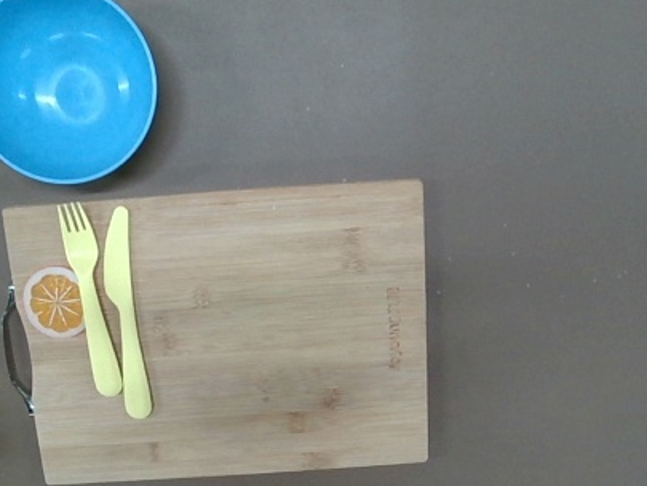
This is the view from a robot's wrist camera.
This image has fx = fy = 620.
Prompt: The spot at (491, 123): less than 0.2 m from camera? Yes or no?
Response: No.

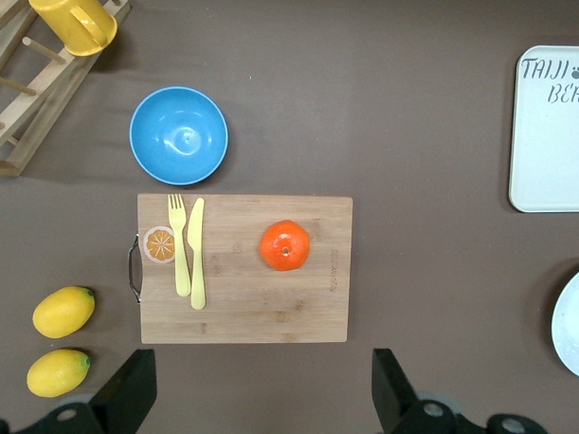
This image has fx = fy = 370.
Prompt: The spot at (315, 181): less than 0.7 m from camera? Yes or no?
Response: Yes.

